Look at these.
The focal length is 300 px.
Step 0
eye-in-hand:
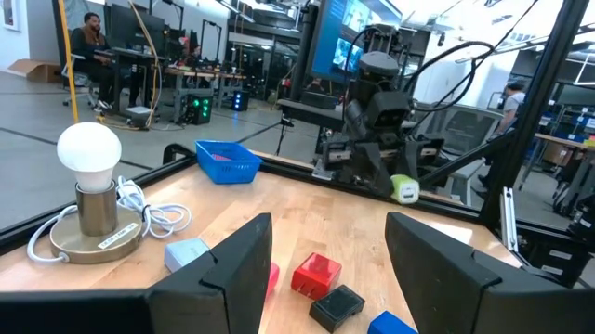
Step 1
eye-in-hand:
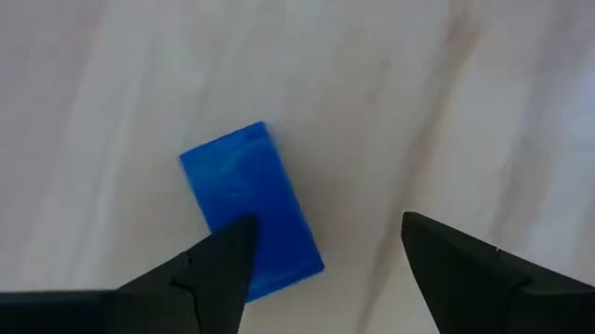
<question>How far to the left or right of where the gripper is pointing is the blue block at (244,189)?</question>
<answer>Maybe 0.030 metres to the left.</answer>
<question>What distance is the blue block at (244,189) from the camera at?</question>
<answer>Maybe 0.106 metres.</answer>
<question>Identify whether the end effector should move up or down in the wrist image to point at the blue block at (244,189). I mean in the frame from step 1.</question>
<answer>Up from the camera's view.</answer>
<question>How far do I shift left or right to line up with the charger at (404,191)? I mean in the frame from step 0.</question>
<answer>Should be 0.121 metres to the right.</answer>
